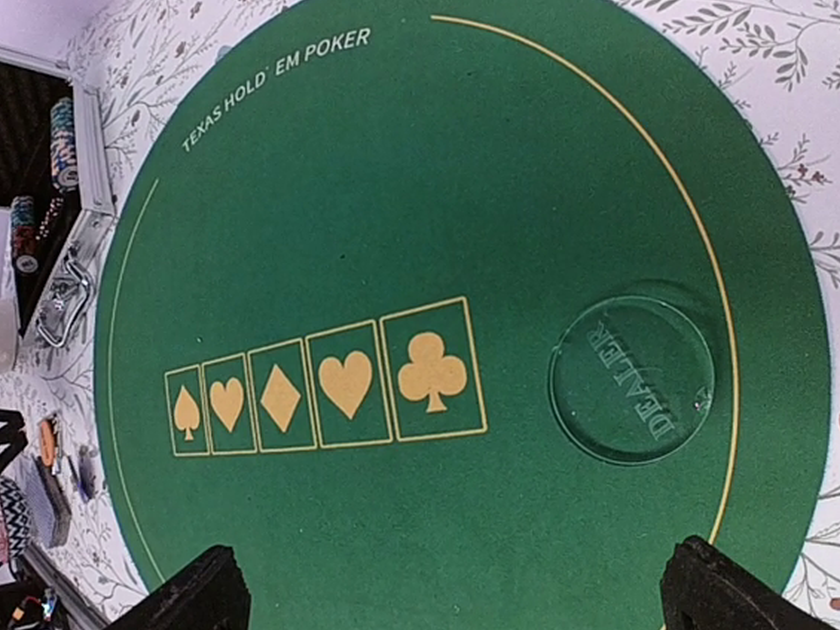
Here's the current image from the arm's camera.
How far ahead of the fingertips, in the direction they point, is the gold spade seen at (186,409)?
Approx. 175 millimeters.

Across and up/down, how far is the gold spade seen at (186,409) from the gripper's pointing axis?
Left by 166 millimeters, down by 87 millimeters.

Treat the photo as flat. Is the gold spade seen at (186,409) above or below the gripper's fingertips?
Above.

